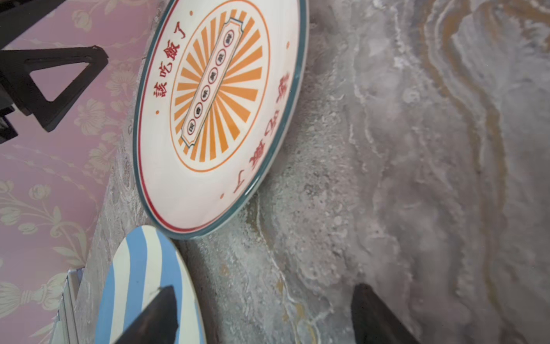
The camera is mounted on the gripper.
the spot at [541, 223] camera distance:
0.08 metres
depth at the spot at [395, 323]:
0.08 metres
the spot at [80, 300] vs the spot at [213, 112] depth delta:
0.17 metres
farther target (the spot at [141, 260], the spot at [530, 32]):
the spot at [141, 260]
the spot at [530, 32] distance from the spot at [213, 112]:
0.17 metres
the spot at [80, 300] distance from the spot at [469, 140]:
0.47 metres
